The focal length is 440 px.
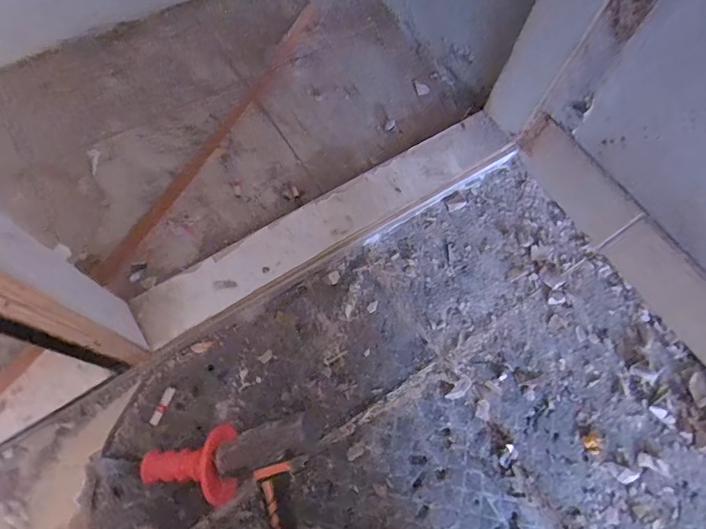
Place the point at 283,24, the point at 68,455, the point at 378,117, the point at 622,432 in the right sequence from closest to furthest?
the point at 68,455 → the point at 622,432 → the point at 378,117 → the point at 283,24

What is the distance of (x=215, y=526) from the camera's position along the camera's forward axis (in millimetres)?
491

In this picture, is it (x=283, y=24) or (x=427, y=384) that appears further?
(x=283, y=24)

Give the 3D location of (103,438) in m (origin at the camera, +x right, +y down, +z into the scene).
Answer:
(-0.291, 0.203, 0.517)

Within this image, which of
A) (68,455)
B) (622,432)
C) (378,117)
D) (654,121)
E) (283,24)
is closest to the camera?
(654,121)

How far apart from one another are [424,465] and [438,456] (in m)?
0.020

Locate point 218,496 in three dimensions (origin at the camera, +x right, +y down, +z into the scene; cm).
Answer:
(-13.8, 23.8, 45.4)

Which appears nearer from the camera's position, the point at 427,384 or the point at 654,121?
the point at 654,121

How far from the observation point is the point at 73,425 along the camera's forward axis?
51.8cm

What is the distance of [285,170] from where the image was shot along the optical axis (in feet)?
2.153

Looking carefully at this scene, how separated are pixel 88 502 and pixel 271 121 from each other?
558mm

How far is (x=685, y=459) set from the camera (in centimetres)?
55.8

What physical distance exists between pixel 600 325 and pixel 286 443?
1.471 ft

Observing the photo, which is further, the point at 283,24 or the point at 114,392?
the point at 283,24

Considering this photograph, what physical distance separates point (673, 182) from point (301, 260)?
441 millimetres

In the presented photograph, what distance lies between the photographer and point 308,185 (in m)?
0.640

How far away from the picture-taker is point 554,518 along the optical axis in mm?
521

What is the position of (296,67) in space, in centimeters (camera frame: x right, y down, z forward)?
(-9.5, -33.0, 74.2)

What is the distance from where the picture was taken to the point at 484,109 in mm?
672

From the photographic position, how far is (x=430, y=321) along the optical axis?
60.3 centimetres

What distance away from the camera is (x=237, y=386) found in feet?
1.822

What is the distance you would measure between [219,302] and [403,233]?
27.4 cm

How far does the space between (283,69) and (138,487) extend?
0.643 metres
